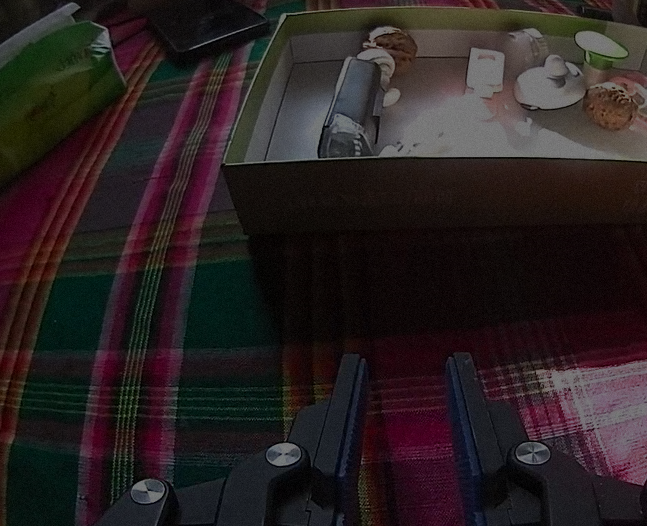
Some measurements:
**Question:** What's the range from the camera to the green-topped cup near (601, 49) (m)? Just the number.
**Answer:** 0.195

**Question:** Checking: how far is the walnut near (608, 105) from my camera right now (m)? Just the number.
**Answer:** 0.179

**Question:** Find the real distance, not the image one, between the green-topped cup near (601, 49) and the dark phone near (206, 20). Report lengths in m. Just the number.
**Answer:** 0.292

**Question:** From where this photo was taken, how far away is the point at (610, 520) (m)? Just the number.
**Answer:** 0.055

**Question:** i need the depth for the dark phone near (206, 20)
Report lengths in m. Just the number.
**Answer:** 0.322

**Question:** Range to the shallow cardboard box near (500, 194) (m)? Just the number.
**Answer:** 0.150

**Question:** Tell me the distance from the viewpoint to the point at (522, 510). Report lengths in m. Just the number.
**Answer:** 0.062

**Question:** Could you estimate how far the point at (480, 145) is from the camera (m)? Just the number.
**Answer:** 0.196

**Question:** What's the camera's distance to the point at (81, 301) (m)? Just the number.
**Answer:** 0.173

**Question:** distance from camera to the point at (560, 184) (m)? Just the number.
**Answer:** 0.143

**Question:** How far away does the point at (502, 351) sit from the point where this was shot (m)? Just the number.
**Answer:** 0.135

